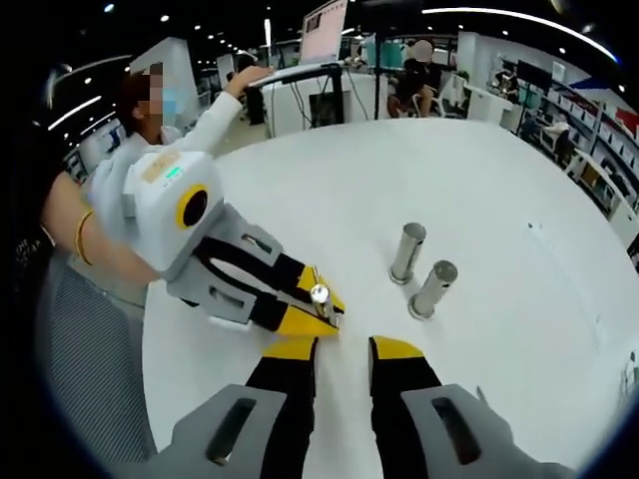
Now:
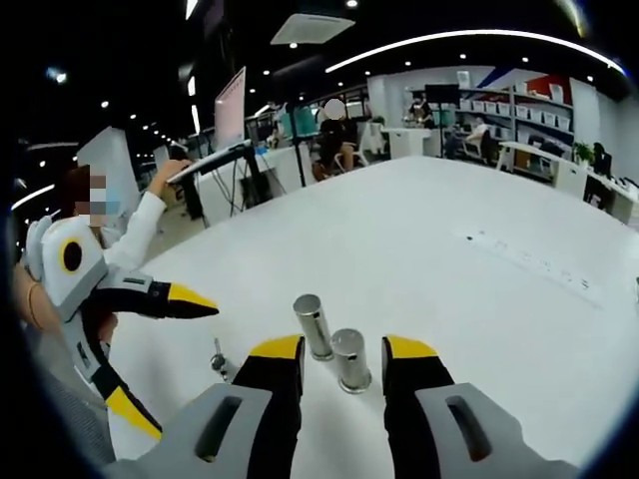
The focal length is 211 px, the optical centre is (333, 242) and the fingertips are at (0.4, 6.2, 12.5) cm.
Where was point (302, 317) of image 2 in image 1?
[406, 240]
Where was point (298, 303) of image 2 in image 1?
[408, 227]
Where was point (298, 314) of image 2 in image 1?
[403, 236]
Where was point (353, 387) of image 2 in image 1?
[420, 313]
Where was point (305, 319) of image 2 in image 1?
[406, 242]
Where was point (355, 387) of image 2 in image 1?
[422, 314]
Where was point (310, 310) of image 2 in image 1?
[416, 237]
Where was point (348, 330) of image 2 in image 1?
[446, 263]
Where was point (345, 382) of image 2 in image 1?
[415, 307]
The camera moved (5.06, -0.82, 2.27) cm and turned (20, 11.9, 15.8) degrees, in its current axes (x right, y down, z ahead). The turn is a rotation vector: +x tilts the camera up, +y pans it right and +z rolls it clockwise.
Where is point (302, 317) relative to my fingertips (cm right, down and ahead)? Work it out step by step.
Same point in image 1: (406, 240)
Lens distortion: small
With the camera's turn undone = (406, 240) rotated by (-20, -11.9, -15.8) degrees = (369, 300)
Disparity in x = 369 - 302 = 67 px
Pixels from centre = 369 - 333 = 36 px
Depth = (focal length * move right - pixels from centre * move ahead) / disparity = (211 * 5.06 - 36 * 2.27) / 67 = (1067.66 - 81.72) / 67 = 985.94 / 67 = 14.7 cm
Right of the camera ~ -2.3 cm
Down from the camera ~ 5.5 cm
From the fingertips = (right, down, depth) - fingertips = (-2.3, 5.5, 14.7) - (0.4, 6.2, 12.5) = (-2.7, -0.7, 2.2) cm
Would closing now pinch that exact spot? no
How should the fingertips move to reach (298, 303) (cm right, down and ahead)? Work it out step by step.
Same point in image 1: (408, 227)
Lens distortion: small
With the camera's turn undone = (408, 227) rotated by (-20, -11.9, -15.8) degrees = (366, 287)
Disparity in x = 366 - 298 = 68 px
Pixels from centre = 366 - 333 = 33 px
Depth = (focal length * move right - pixels from centre * move ahead) / disparity = (211 * 5.06 - 33 * 2.27) / 68 = (1067.66 - 74.91) / 68 = 992.75 / 68 = 14.6 cm
Right of the camera ~ -2.5 cm
Down from the camera ~ 4.4 cm
From the fingertips = (right, down, depth) - fingertips = (-2.5, 4.4, 14.6) - (0.4, 6.2, 12.5) = (-2.9, -1.8, 2.1) cm
Would closing now pinch that exact spot? no
